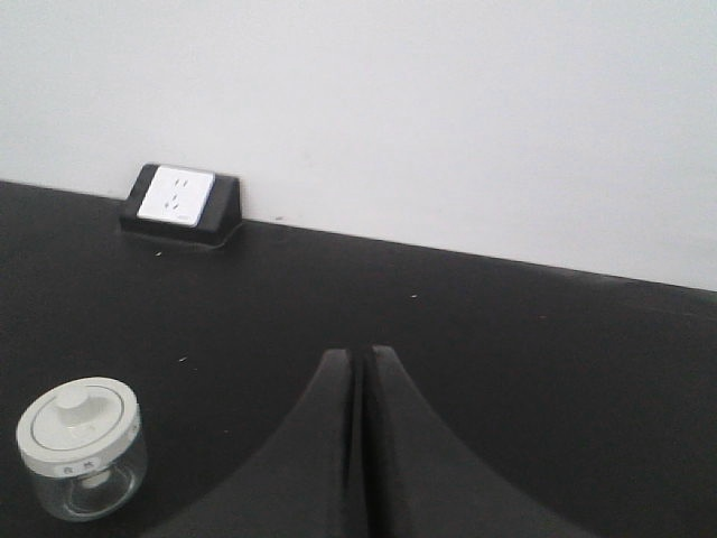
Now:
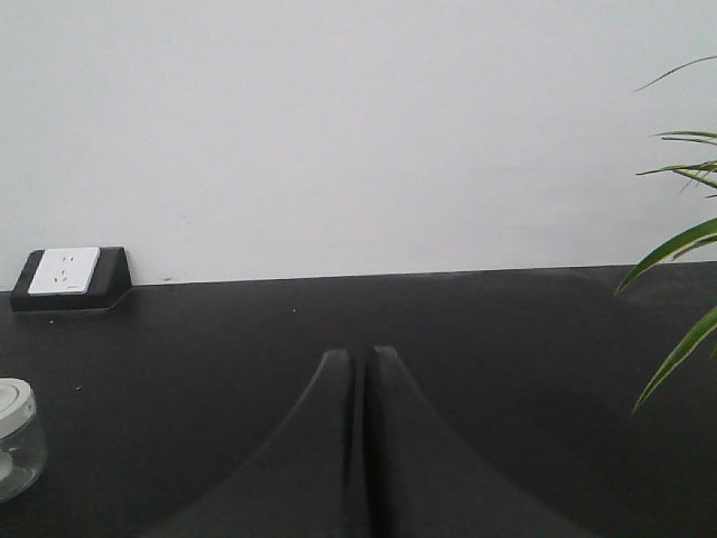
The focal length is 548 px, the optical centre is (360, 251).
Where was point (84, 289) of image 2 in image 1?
[194, 223]
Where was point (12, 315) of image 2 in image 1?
[121, 235]
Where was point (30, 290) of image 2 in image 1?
[140, 212]
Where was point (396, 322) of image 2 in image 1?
[532, 341]
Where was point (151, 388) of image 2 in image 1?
[257, 377]
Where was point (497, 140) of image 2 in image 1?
[714, 134]
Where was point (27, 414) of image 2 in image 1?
[131, 436]
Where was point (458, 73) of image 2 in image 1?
[691, 40]
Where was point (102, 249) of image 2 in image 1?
[217, 176]
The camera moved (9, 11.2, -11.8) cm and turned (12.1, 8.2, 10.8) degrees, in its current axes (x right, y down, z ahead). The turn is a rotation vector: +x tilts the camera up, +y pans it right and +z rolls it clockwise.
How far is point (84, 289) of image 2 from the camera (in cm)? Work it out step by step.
Same point in image 1: (194, 223)
Lens distortion: small
With the camera's turn undone = (194, 223) rotated by (-12.1, -8.2, -10.8) degrees = (109, 383)
Shift in y = 383 - 289 = 94 px
Pixels from centre = 383 - 251 = 132 px
Depth = (focal length · move down - pixels from centre · move ahead) / shift = (548 · 11.2 - 132 · (-11.8)) / 94 = (6137.6 - (-1557.6)) / 94 = 7695.2 / 94 = 81.9 cm
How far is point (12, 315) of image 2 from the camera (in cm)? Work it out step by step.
Same point in image 1: (121, 235)
Lens distortion: small
With the camera's turn undone = (121, 235) rotated by (-12.1, -8.2, -10.8) degrees = (26, 413)
Shift in y = 413 - 315 = 98 px
Pixels from centre = 413 - 251 = 162 px
Depth = (focal length · move down - pixels from centre · move ahead) / shift = (548 · 11.2 - 162 · (-11.8)) / 98 = (6137.6 - (-1911.6)) / 98 = 8049.2 / 98 = 82.1 cm
